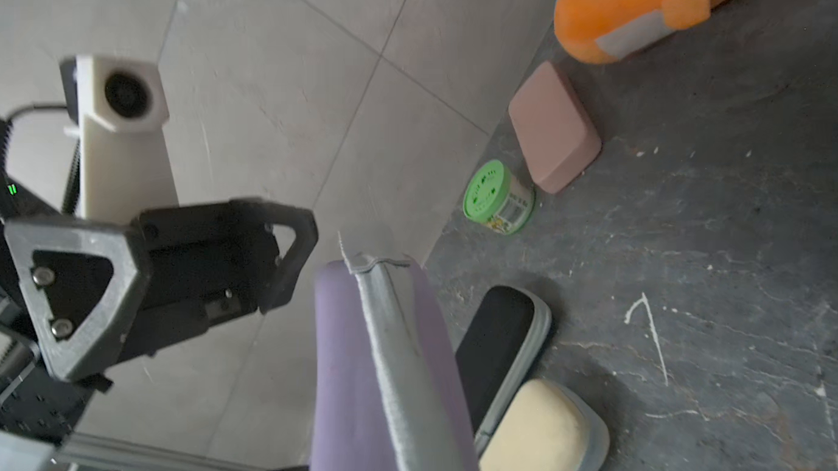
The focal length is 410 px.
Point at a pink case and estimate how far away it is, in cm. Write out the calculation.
Pixel: (558, 137)
Edges: (519, 144), (583, 108)
Size in pixels = √((583 - 519)² + (144 - 108)²) = 73 px
True size ≈ 7.6 cm
Depth = focal length × true size / size in pixels = 410 × 7.6 / 73 = 42.7 cm
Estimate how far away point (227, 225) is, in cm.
24.4
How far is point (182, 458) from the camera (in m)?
0.790
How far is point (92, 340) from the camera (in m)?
0.167
